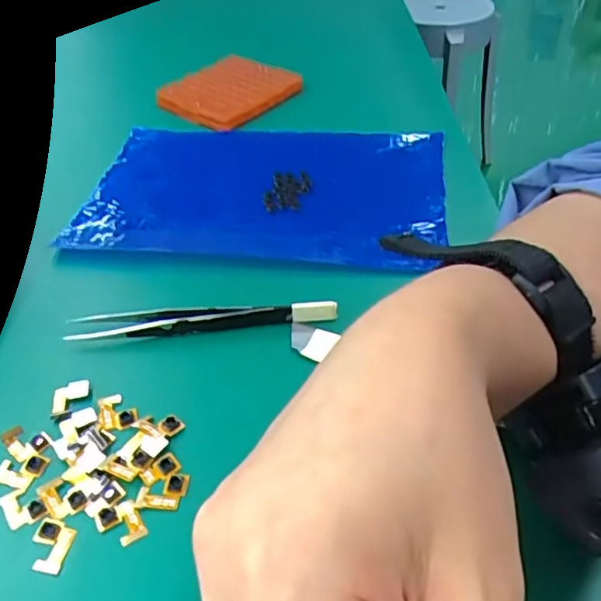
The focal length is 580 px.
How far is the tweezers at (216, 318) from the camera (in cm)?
28.0
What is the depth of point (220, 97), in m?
0.459
